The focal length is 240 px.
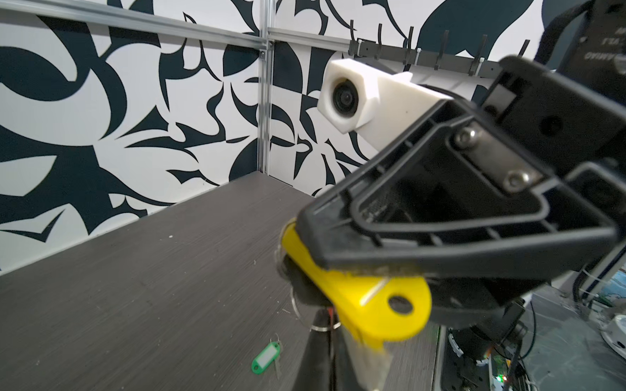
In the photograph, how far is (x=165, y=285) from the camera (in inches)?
18.76

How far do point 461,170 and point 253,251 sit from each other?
1.794 feet

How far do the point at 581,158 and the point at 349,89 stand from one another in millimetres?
106

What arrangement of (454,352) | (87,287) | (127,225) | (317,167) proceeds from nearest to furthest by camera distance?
(454,352) < (87,287) < (127,225) < (317,167)

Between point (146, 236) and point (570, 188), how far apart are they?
69.6cm

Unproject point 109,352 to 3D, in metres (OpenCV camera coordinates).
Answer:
(-0.296, 0.214, 0.377)

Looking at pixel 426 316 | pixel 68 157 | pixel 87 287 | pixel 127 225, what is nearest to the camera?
pixel 426 316

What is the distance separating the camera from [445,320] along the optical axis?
0.084 metres

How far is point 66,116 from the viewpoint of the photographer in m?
0.485

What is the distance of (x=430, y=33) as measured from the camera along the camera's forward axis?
21.15 inches

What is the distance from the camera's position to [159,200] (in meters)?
0.688

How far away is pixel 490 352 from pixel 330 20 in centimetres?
80.4

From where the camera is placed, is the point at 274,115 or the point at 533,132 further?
the point at 274,115

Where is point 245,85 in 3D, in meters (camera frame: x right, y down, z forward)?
(-0.221, -0.343, 0.796)

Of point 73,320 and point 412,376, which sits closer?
point 412,376

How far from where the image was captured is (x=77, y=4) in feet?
1.399

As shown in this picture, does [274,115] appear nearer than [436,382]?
No

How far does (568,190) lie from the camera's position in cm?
6.0

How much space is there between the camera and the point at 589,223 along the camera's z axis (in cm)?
5.6

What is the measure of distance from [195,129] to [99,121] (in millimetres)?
213

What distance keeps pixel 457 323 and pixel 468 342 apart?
1.371 feet

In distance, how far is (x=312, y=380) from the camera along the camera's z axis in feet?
0.212

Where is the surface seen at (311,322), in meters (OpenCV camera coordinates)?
(-0.001, 0.217, 0.441)
